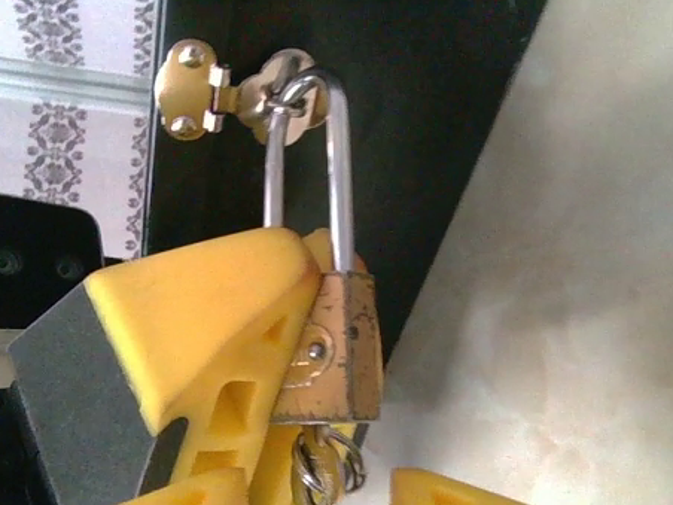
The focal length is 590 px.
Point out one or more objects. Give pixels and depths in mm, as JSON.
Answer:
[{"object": "brass padlock", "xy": [343, 343], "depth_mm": 98}, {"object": "key", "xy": [320, 467], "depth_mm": 113}]

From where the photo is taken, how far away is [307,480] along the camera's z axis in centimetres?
11.2

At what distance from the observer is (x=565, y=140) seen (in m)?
0.129

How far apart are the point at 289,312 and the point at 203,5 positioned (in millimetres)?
64

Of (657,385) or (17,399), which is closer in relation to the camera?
(657,385)

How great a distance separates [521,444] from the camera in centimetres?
13.4

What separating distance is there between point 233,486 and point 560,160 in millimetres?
96

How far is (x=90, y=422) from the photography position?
0.098 metres

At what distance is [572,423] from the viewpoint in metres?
0.120

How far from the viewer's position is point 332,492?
113 millimetres

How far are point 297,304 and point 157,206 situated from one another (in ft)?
0.188

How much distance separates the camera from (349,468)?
0.126m

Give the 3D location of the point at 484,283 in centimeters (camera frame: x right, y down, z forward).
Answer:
(3.8, 0.8, 15.3)

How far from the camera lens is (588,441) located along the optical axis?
0.115 metres

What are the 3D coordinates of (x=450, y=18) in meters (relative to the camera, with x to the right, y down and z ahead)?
(0.025, -0.052, 0.133)

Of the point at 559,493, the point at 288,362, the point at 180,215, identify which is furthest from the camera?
the point at 180,215

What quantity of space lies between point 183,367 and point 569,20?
10.9cm

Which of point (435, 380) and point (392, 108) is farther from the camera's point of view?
point (435, 380)
